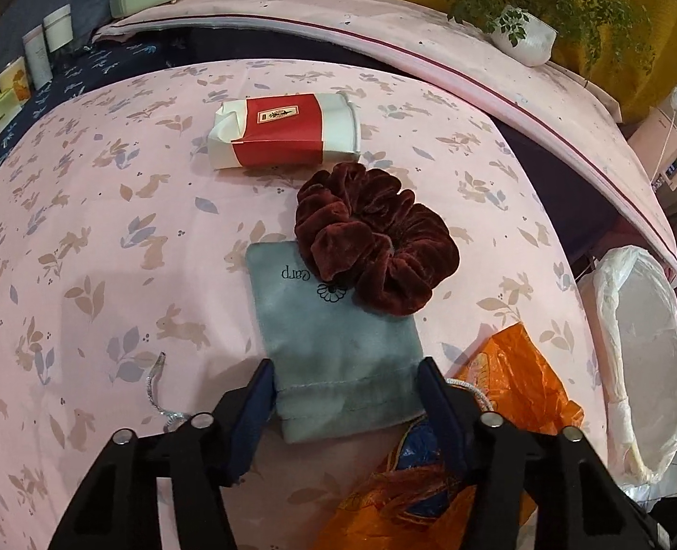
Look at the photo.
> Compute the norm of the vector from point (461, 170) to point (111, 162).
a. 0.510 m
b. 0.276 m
b
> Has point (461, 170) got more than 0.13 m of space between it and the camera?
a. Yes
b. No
a
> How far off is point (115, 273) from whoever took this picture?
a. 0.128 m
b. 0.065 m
a
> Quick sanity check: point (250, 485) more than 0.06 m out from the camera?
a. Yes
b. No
a
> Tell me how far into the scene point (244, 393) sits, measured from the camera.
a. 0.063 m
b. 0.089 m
b
